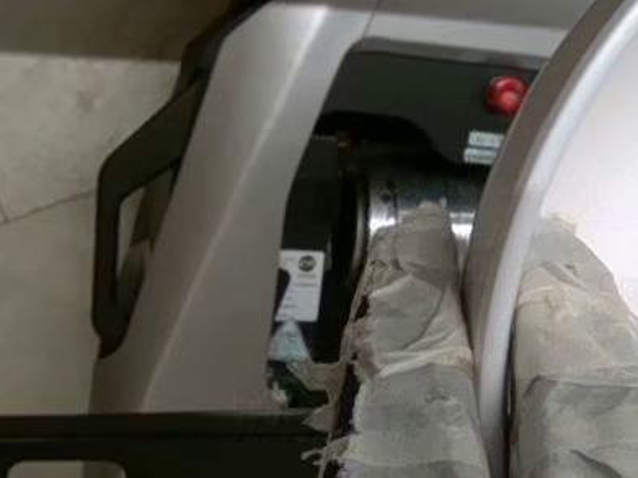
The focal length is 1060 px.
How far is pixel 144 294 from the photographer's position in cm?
84.0

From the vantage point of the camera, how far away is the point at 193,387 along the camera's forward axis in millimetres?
843

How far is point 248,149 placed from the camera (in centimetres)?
80.5

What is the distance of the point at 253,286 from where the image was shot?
0.84m

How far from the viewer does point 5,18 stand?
3.258 feet

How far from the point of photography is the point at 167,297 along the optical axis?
2.732 ft

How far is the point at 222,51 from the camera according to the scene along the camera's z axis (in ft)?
2.62

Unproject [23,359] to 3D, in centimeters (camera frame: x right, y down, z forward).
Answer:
(-29.5, 12.2, 108.5)

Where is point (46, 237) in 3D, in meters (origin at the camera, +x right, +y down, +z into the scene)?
(-0.263, 0.000, 1.054)

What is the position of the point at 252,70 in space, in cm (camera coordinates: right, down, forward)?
(-4.8, -12.2, 79.6)

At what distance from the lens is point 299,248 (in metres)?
0.86

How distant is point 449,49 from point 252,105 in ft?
0.50

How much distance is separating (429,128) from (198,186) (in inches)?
7.20

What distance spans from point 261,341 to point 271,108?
0.18 meters

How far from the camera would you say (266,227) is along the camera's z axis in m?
0.83
